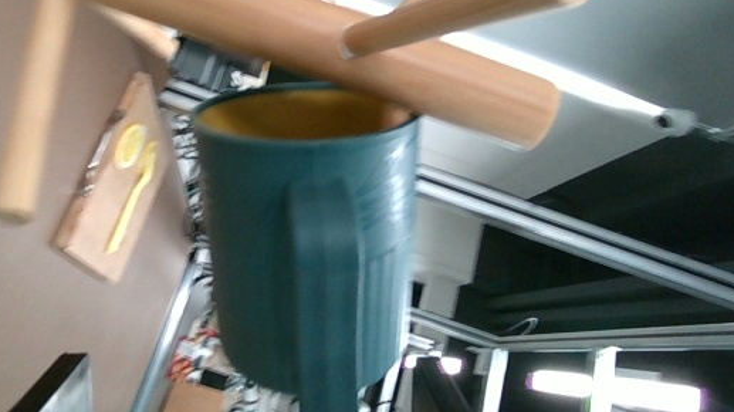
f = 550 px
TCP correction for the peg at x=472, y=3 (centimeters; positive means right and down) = 4.8, -9.8
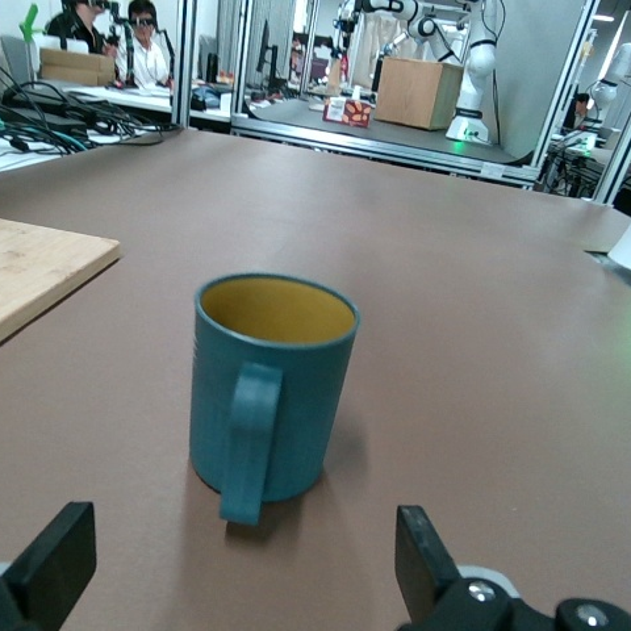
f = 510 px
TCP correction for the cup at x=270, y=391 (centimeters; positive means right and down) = 0.6, -3.0
